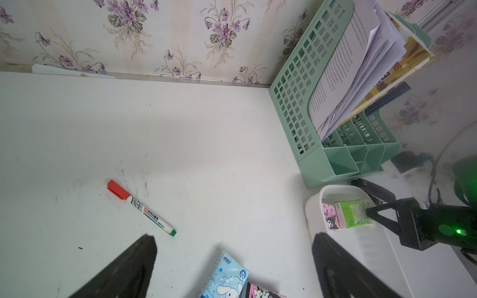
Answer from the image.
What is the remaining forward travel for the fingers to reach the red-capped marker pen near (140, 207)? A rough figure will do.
roughly 15 centimeters
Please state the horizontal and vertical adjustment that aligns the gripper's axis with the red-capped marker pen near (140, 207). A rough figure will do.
left by 16 centimeters and down by 13 centimeters
